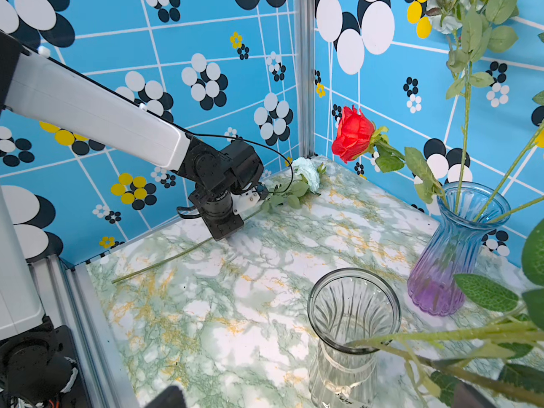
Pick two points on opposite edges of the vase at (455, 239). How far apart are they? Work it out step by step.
Actual span: about 22.2 cm
Edge pixels: (419, 307), (484, 186)
Span in the image = sqrt((484 - 419)^2 + (307 - 186)^2) = 137 px
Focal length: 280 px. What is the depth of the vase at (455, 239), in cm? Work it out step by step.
Distance = focal length * actual span / span in the image = 280 * 22.2 / 137 = 45.4 cm
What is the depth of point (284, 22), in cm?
71.6
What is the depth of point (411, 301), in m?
0.568
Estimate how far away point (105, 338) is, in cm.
49.4
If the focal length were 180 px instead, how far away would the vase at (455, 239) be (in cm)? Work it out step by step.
Distance = focal length * actual span / span in the image = 180 * 22.2 / 137 = 29.2 cm
